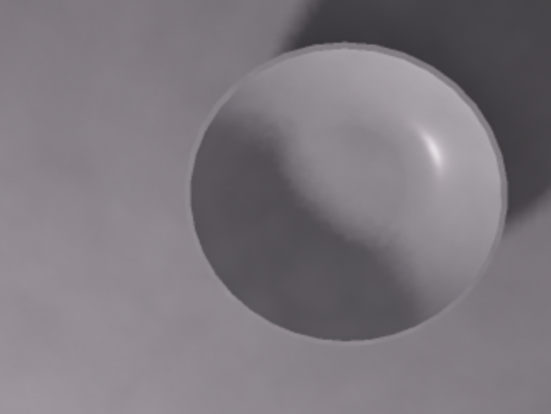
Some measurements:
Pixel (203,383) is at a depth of 44.7 centimeters.
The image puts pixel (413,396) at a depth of 43.4 centimeters.
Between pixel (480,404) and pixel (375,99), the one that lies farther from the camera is pixel (480,404).
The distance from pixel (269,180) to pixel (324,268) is 6.0 centimeters.
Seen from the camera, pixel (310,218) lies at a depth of 39.5 centimeters.
